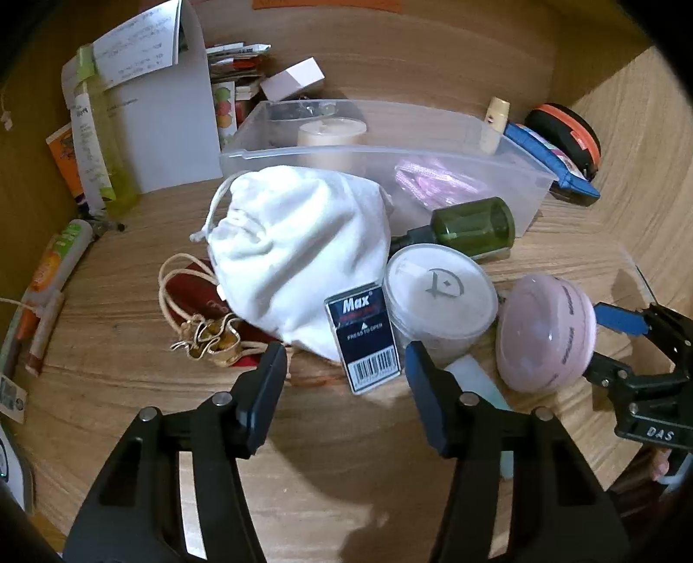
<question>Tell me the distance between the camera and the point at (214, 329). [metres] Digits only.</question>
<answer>0.112</answer>
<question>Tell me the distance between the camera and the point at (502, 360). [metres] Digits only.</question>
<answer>0.122</answer>
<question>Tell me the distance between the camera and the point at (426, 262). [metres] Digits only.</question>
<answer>0.141</answer>
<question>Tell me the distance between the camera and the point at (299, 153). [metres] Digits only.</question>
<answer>0.133</answer>
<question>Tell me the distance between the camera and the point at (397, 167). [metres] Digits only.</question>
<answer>0.151</answer>
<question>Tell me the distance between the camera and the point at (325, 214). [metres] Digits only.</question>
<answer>0.112</answer>
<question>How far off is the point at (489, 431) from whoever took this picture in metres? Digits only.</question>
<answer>0.058</answer>
